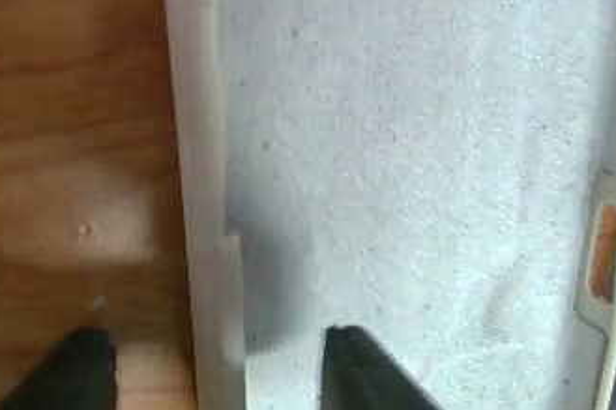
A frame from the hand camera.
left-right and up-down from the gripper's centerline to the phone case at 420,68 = 28 millimeters right; 33 millimeters up.
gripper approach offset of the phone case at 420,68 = 24 millimeters.
